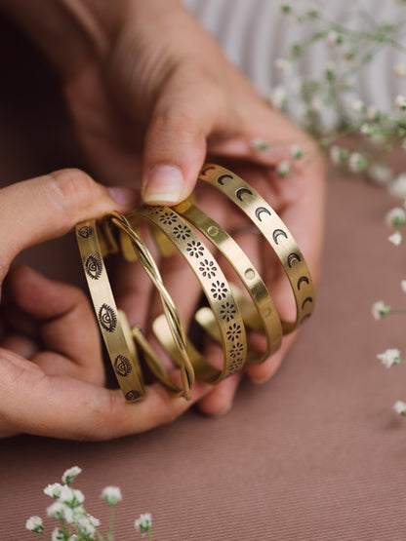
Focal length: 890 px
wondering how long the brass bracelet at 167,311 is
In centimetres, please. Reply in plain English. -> Somewhere around 5.8 centimetres.
